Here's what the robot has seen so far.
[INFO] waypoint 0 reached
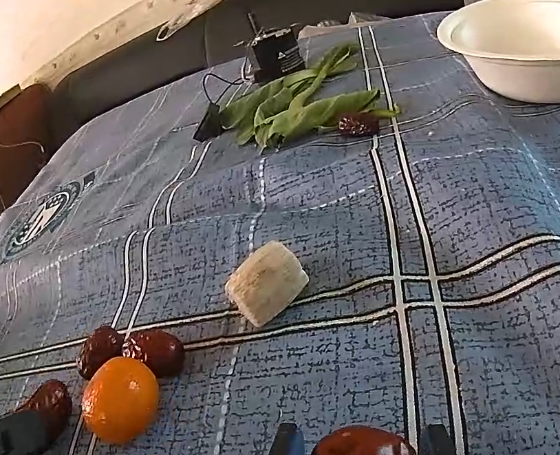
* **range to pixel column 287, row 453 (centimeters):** 9.3
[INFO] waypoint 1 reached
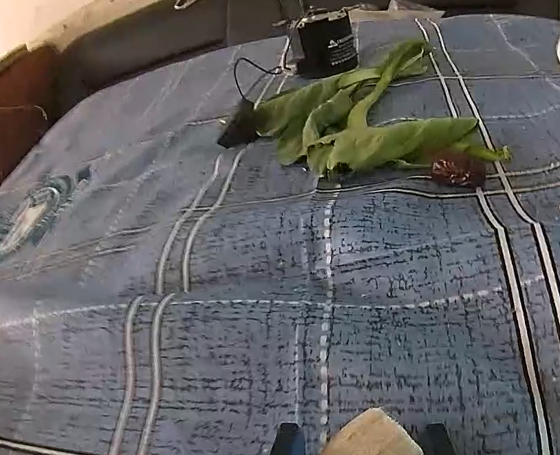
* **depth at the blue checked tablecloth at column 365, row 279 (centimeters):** 16.3
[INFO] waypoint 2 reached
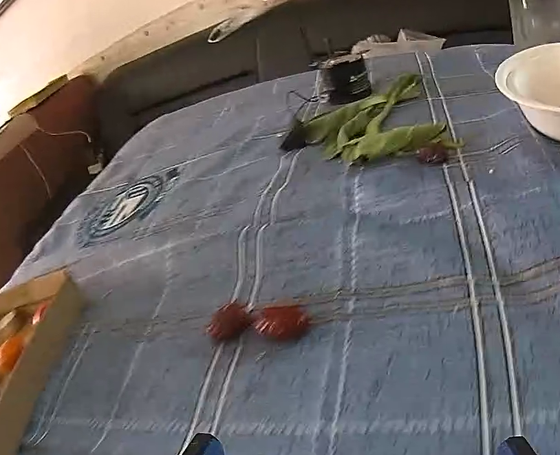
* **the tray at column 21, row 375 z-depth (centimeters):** 27.7
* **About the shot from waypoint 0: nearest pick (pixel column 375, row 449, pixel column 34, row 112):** pixel column 375, row 449
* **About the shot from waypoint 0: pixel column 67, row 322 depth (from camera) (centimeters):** 24.9
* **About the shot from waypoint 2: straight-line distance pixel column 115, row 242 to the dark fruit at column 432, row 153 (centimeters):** 33.9
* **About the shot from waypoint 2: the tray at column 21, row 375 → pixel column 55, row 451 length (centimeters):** 7.1
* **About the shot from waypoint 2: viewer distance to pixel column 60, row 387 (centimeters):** 29.4
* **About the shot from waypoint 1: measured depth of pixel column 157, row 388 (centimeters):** 15.7
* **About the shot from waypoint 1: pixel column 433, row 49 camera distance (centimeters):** 36.1
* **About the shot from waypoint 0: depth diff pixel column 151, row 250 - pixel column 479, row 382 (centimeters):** 12.8
